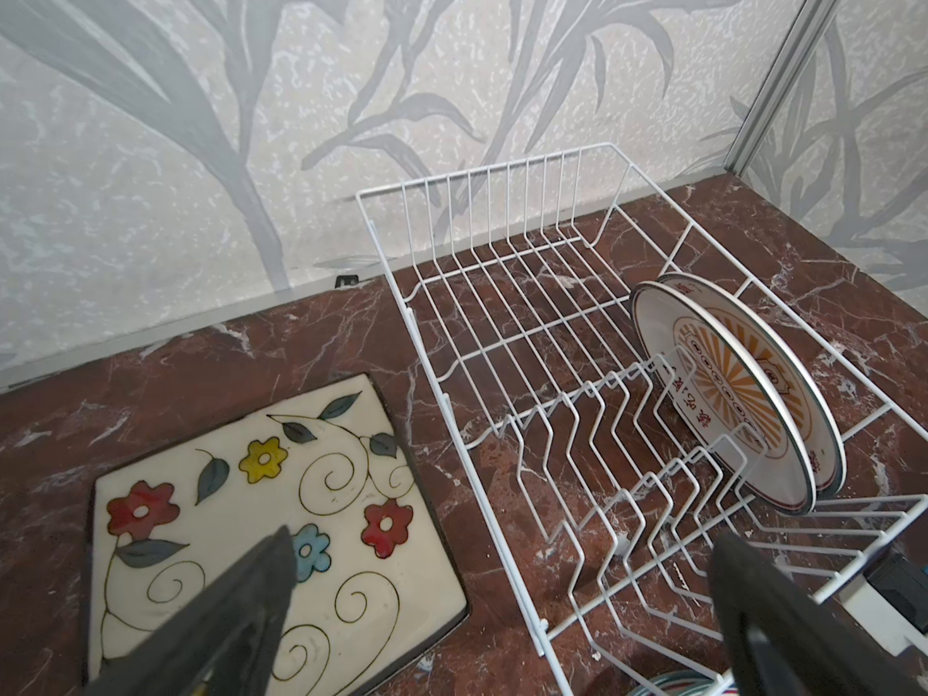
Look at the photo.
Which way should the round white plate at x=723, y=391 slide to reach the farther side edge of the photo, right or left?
left
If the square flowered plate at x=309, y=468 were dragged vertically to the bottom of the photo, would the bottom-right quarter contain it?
no
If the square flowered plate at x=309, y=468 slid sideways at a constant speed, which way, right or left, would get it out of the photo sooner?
left
